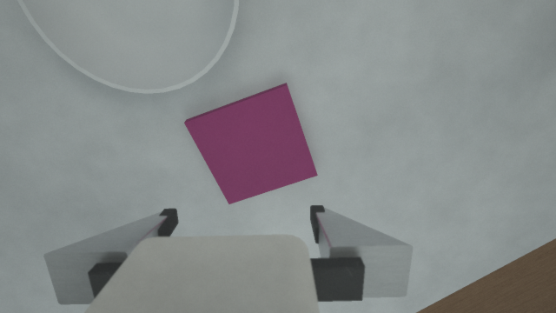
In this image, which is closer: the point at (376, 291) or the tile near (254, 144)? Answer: the point at (376, 291)
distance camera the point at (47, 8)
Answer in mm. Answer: around 185 mm
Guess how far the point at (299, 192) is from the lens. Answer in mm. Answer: around 297 mm
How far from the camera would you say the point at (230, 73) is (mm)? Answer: around 236 mm
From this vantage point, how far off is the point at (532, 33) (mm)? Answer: around 235 mm
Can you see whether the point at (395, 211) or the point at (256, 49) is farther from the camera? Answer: the point at (395, 211)
